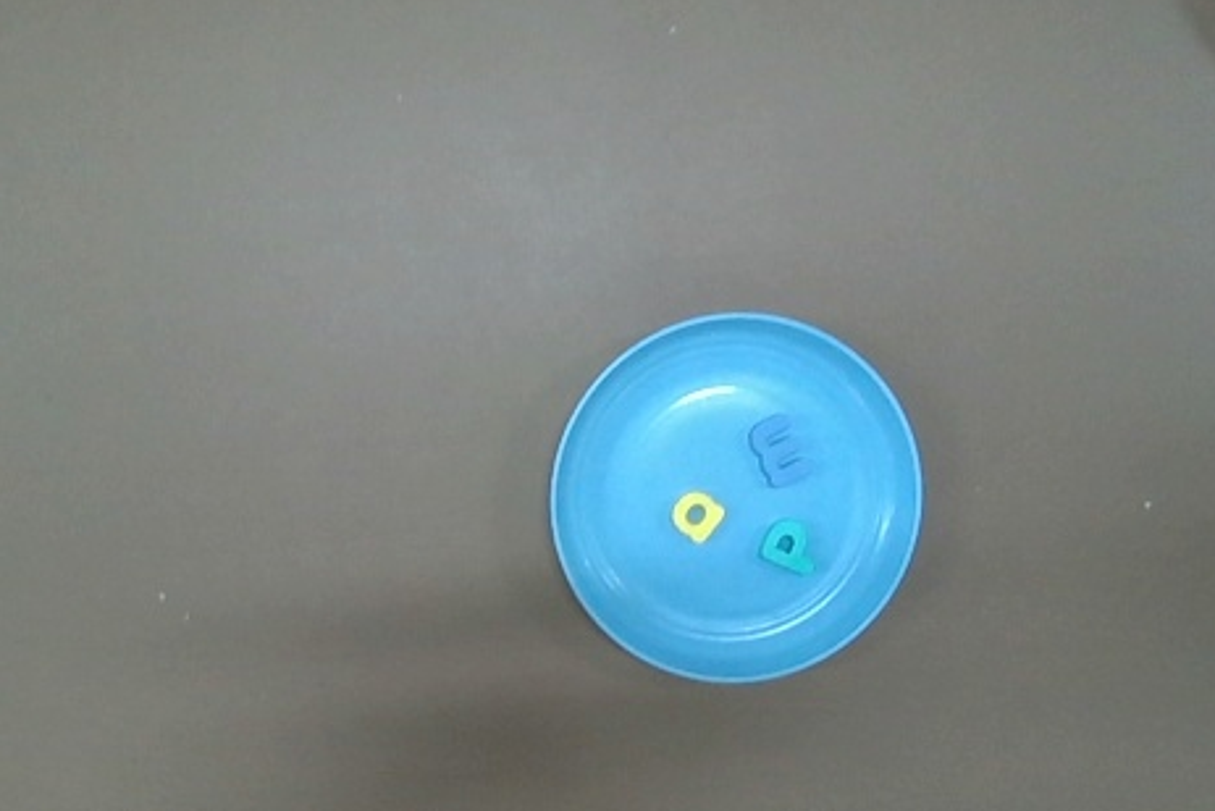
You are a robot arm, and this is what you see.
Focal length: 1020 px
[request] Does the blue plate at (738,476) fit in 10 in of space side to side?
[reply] Yes.
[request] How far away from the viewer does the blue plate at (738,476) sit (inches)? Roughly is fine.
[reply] 22 in.
